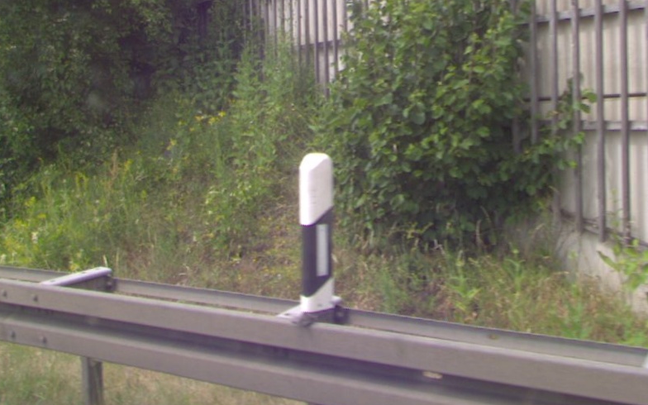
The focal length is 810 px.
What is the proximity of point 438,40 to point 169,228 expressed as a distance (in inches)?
135

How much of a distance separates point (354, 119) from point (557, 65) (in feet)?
5.55

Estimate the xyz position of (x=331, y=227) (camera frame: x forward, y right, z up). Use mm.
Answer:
(7203, 55, -205)

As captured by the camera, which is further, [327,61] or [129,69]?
[129,69]

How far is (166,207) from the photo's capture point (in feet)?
28.0

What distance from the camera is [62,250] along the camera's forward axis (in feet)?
26.3

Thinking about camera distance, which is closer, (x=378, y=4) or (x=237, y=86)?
(x=378, y=4)

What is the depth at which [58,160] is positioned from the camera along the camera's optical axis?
10.3 metres

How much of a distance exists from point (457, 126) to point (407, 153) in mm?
415

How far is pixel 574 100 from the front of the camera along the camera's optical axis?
5.85 meters

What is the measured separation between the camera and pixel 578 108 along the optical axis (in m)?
5.80

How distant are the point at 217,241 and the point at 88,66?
12.0 feet

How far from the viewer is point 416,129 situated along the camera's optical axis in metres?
6.06

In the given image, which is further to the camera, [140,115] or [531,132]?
[140,115]

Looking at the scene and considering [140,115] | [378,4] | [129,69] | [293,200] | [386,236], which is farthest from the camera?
[129,69]

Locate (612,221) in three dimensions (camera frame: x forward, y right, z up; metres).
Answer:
(5.66, 1.96, -0.11)

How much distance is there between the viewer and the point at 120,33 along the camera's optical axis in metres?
9.93

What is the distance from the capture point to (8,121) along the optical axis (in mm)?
10054

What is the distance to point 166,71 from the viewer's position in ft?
34.9

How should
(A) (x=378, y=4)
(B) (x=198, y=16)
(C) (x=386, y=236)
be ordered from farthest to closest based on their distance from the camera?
(B) (x=198, y=16)
(A) (x=378, y=4)
(C) (x=386, y=236)

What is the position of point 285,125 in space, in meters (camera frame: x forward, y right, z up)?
(8.40, -0.40, 0.77)

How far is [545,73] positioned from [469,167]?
0.92 m

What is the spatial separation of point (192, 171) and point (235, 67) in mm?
1765
